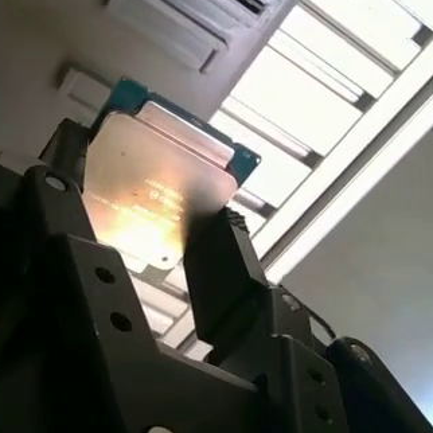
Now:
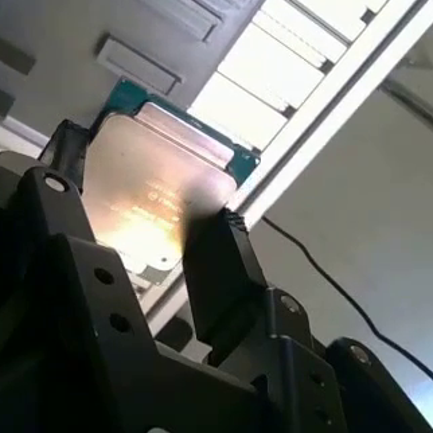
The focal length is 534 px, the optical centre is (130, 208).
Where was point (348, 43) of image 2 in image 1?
[396, 73]
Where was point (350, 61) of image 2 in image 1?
[397, 95]
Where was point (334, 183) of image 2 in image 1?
hidden
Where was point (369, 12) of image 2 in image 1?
[425, 31]
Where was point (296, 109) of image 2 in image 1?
[323, 156]
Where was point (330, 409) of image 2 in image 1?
on the gripper
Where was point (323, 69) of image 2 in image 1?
[360, 105]
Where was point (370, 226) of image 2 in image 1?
[381, 243]
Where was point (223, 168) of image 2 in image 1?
moved
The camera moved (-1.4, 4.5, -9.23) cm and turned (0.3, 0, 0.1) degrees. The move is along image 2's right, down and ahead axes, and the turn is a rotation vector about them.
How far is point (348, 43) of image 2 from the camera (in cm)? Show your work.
Match in image 1: (396, 73)
Lens distortion: small
Without the rotation = (396, 73) rotated by (-0.3, 0, -0.1) degrees = (395, 76)
Disparity in x = 395 − 348 = 47 px
Pixels from centre = 395 − 130 = 265 px
Depth = (focal length × move right − pixels from centre × move ahead) / disparity = (534 × (-1.4) − 265 × (-9.23)) / 47 = (-747.6 − (-2445.95)) / 47 = 1698.35 / 47 = 36.1 cm
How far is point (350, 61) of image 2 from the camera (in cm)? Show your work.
Match in image 1: (397, 95)
Lens distortion: small
Without the rotation = (397, 95) rotated by (-0.3, 0, -0.1) degrees = (397, 97)
Disparity in x = 397 − 350 = 47 px
Pixels from centre = 397 − 130 = 267 px
Depth = (focal length × move right − pixels from centre × move ahead) / disparity = (534 × (-1.4) − 267 × (-9.23)) / 47 = (-747.6 − (-2464.41)) / 47 = 1716.81 / 47 = 36.5 cm
